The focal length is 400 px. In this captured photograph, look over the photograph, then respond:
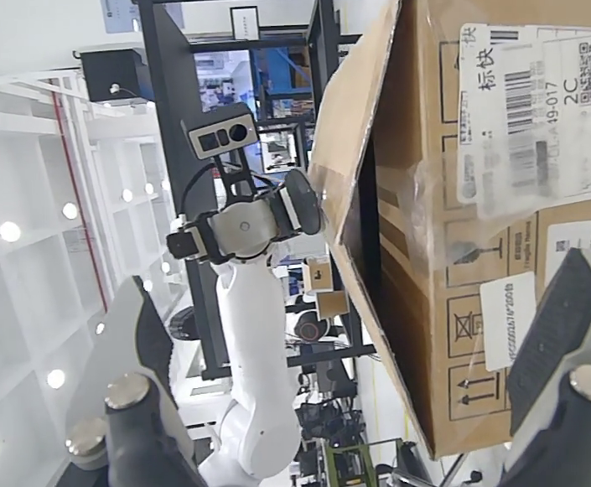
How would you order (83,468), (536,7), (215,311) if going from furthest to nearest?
1. (215,311)
2. (536,7)
3. (83,468)

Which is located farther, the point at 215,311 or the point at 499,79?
the point at 215,311

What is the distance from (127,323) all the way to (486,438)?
8.36 inches

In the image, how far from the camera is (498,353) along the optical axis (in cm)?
20.8

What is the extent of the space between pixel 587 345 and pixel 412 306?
0.156 metres

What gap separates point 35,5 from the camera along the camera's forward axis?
125.24 inches

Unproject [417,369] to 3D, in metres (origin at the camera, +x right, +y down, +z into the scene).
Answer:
(0.071, 0.076, 0.233)

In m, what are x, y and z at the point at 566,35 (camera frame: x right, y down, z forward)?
(0.117, -0.091, 0.154)

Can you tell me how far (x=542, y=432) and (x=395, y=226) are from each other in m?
0.174

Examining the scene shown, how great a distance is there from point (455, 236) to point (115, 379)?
149 millimetres

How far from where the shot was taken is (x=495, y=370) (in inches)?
8.31

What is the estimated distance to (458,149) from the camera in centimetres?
17.2

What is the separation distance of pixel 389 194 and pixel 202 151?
0.231 m

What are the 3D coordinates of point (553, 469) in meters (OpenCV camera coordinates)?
(0.041, 0.037, 0.059)

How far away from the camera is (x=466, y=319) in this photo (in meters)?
0.199

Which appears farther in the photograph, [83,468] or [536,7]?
[536,7]

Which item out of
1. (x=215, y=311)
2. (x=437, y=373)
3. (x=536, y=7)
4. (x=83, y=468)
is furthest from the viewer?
(x=215, y=311)

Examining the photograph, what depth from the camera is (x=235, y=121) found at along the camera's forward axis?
15.67 inches

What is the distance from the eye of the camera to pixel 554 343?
7.9 cm

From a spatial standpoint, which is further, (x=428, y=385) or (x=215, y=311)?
(x=215, y=311)

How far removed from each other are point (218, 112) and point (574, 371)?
14.90 inches

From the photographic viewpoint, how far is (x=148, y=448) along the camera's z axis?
0.240 feet

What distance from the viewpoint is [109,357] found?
0.315ft
